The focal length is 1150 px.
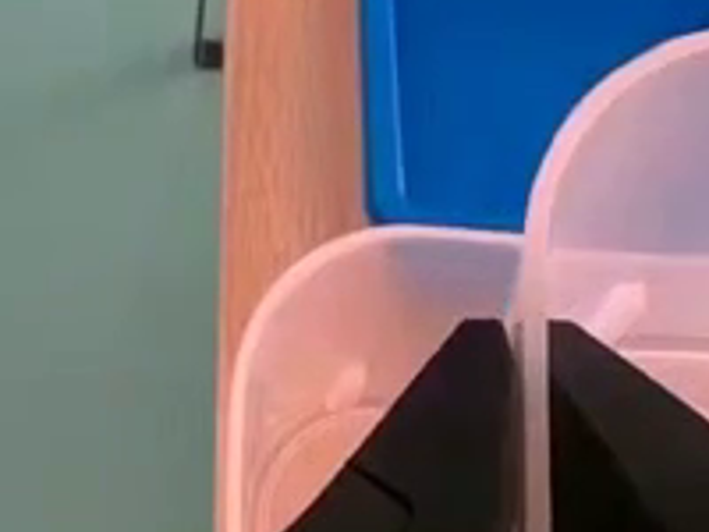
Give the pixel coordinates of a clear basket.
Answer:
(281, 391)

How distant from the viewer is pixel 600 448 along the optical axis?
0.080m

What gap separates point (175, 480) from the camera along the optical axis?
1.243 feet

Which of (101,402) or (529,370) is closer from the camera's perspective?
(529,370)

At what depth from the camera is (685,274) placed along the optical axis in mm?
157

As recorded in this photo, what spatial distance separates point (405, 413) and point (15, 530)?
308mm

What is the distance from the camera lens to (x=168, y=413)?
0.385 meters

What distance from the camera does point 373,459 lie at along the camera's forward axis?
0.078m

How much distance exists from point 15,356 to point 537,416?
315 mm

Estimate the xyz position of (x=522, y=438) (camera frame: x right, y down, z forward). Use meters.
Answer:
(0.014, 0.014, 0.094)

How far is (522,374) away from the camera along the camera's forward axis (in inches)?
3.80

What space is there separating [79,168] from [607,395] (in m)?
0.342

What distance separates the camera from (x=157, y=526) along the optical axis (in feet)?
1.224

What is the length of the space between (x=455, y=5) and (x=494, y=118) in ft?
0.091

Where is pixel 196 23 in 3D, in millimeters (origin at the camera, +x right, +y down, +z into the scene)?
(-58, -91, 432)

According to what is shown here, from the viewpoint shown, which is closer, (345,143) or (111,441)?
(345,143)

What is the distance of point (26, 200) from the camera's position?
0.401 meters
